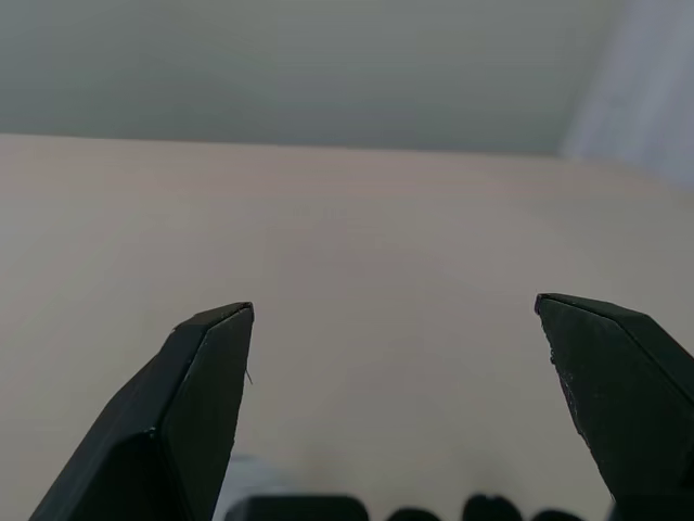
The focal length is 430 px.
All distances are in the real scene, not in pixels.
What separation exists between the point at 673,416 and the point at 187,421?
0.07 metres

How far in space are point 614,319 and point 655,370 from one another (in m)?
0.01

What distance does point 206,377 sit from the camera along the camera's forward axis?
0.238ft

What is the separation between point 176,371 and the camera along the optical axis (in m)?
0.07

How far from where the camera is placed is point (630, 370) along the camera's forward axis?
0.07 metres

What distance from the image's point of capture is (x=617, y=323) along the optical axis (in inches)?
2.92

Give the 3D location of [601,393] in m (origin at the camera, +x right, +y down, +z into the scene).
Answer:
(0.047, 0.025, 0.079)

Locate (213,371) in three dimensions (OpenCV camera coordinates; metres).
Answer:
(-0.024, 0.019, 0.075)

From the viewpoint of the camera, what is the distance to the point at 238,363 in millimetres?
91

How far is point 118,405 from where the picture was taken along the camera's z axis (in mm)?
62

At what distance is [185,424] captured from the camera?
0.06 metres

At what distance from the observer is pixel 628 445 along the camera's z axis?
0.234 feet

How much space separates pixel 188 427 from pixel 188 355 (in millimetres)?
11

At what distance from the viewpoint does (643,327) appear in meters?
0.07

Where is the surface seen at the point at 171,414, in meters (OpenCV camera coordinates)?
(-0.025, 0.022, 0.061)
